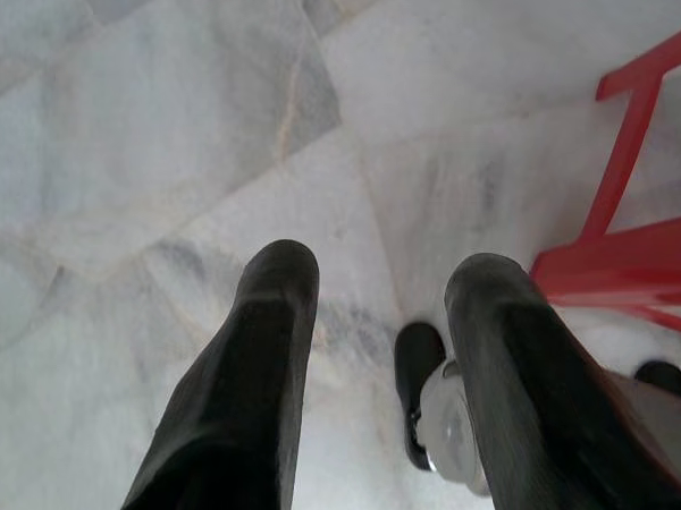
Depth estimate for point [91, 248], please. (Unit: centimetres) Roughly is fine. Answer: around 71 cm
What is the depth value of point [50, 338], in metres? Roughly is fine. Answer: around 0.70 m
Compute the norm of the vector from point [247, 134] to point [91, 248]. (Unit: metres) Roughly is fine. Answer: around 0.30 m
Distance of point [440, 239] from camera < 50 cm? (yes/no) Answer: no
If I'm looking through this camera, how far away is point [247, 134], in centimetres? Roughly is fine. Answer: around 69 cm
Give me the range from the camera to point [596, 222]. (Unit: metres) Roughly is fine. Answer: around 0.52 m
